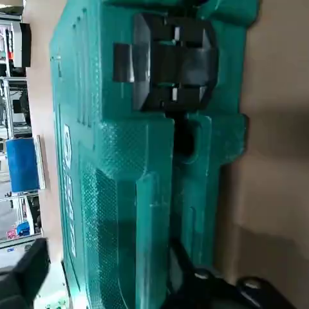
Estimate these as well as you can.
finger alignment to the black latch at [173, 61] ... right: 3.4 cm, up: 10.5 cm
